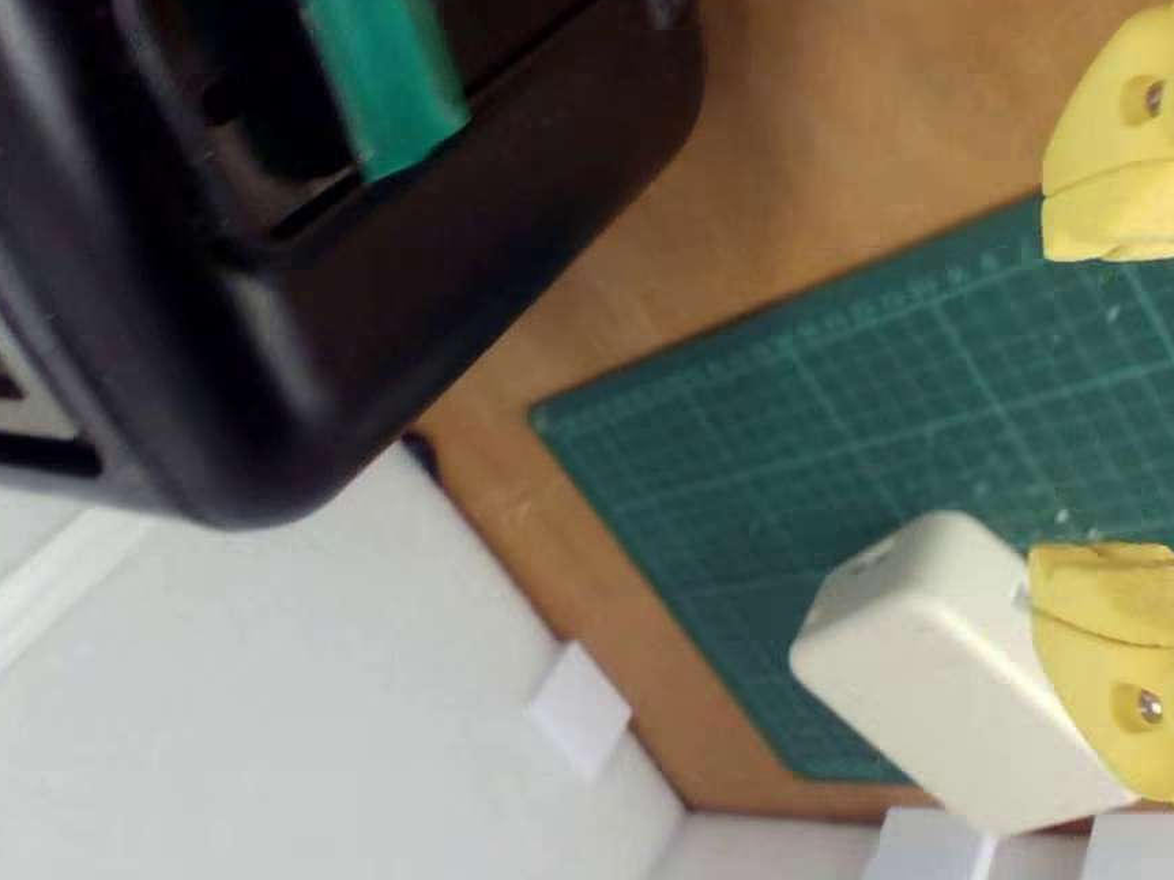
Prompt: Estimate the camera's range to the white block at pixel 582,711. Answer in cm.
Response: About 78.7 centimeters.

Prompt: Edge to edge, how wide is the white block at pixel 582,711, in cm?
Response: I'd estimate 8.1 centimeters.

